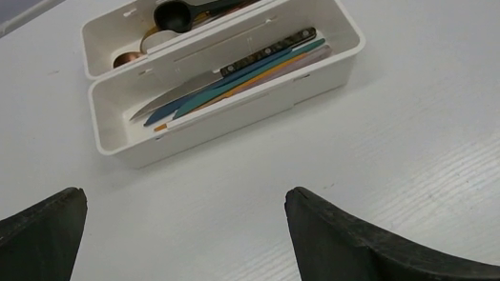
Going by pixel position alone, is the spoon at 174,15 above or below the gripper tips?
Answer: above
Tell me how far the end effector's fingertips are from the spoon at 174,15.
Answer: 14.3in
